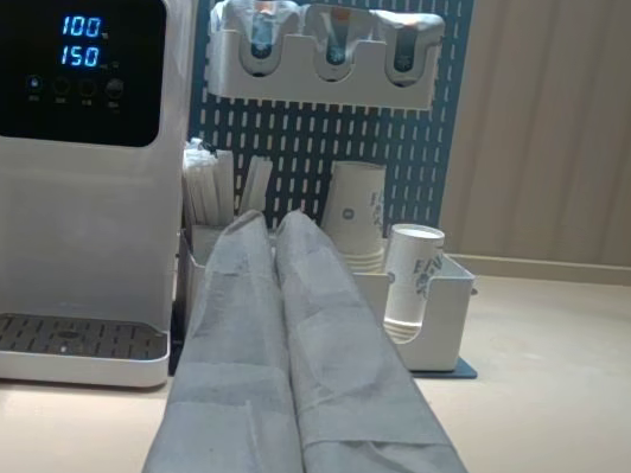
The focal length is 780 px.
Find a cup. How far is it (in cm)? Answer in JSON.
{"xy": [413, 256], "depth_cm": 75.4}
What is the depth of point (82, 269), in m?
0.751
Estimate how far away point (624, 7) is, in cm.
107.1
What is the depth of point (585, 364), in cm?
85.2
